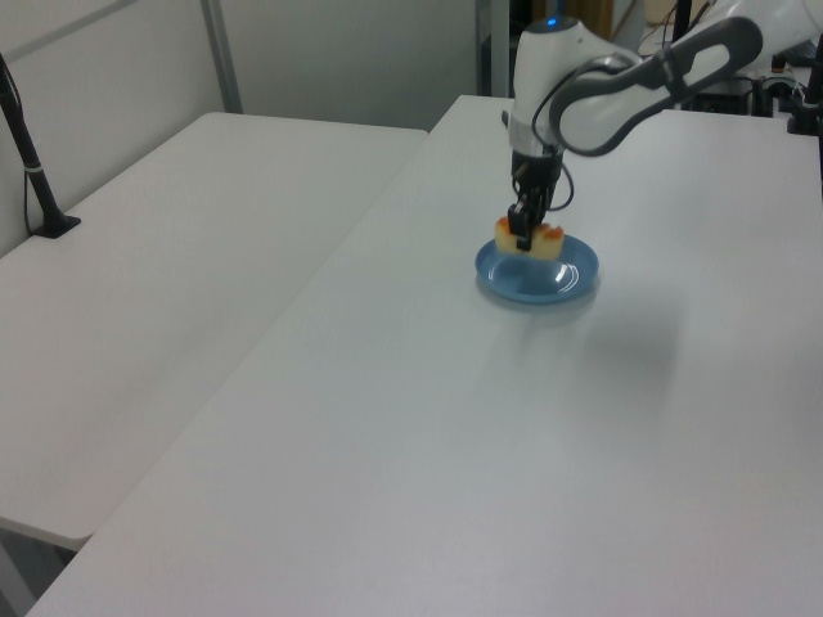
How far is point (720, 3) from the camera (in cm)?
89.3
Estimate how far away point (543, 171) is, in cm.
114.2
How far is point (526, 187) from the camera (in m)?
1.16
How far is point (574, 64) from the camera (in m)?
1.04
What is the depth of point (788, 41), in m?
0.89
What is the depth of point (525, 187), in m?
1.16
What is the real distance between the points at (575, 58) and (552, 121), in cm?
9.7
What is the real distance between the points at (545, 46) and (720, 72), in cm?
22.9
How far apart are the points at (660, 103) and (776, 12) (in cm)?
15.1
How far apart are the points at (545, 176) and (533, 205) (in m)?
0.06
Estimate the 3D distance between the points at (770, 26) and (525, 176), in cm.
38.4
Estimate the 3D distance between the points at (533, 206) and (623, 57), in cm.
25.8
